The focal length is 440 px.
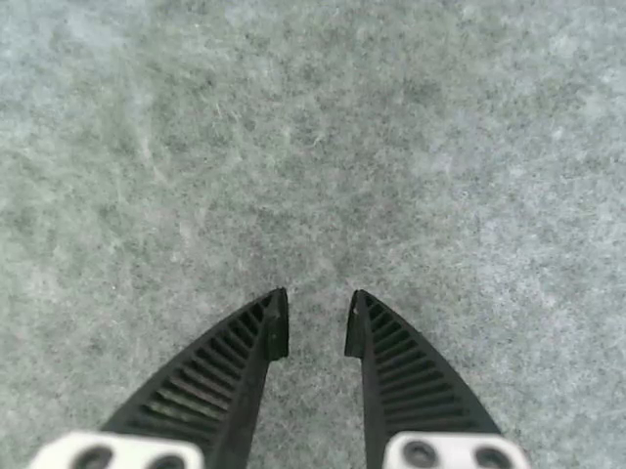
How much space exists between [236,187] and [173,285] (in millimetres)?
35

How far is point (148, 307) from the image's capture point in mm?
131

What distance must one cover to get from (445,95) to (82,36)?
0.372 feet

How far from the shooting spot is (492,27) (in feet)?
0.48

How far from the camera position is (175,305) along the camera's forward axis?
0.13 m

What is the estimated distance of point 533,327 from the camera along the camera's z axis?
0.459 feet

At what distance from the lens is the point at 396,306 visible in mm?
137

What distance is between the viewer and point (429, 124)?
14.2 centimetres

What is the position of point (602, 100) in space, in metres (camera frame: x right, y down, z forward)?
(0.097, -0.043, 0.147)

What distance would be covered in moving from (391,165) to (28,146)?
0.11 meters

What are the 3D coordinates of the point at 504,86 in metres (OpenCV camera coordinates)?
(0.063, -0.046, 0.145)

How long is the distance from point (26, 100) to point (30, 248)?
0.04 metres

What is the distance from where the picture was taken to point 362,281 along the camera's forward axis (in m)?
0.14

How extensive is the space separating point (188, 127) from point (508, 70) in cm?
10.4

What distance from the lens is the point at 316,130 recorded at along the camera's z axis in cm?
13.9

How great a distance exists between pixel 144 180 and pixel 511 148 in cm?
11.5

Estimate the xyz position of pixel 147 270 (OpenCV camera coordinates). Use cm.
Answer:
(-4.8, 1.2, 13.2)

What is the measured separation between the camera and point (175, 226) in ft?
0.44
